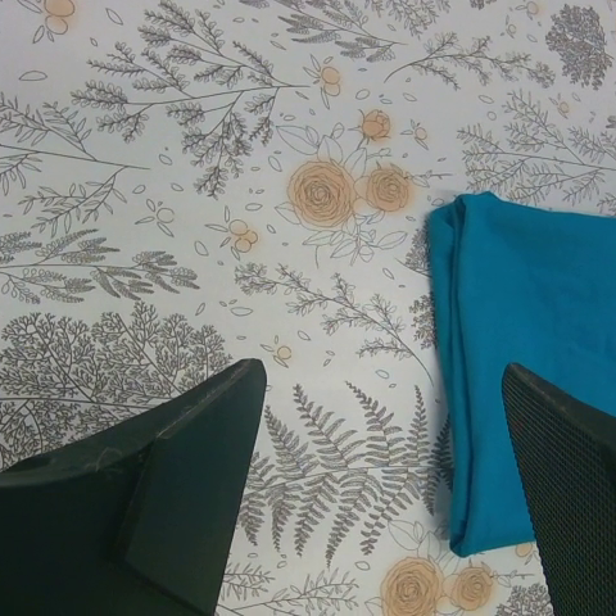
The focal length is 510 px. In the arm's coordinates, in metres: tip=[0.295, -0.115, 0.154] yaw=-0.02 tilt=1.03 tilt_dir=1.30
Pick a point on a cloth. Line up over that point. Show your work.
Cloth: pixel (540, 289)
Where the gripper would land: (287, 369)
Error right in the picture ≈ 0.156 m
Error up in the picture ≈ 0.050 m
Picture right, in the arm's axes = (cos(yaw), sin(yaw)) = (cos(-0.02), sin(-0.02)) = (1.000, -0.020)
Picture up, in the arm's axes = (-sin(yaw), cos(yaw)) = (0.020, 1.000)
Move = error right · picture right + error up · picture up = 0.156 · (1.000, -0.020) + 0.050 · (0.020, 1.000) = (0.157, 0.047) m
New position = tip + move = (0.295, -0.115) + (0.157, 0.047) = (0.452, -0.068) m
Distance to move = √(0.157² + 0.047²) = 0.164 m
Already lined up (within 0.02 m)? 0.164 ≥ 0.02, so no
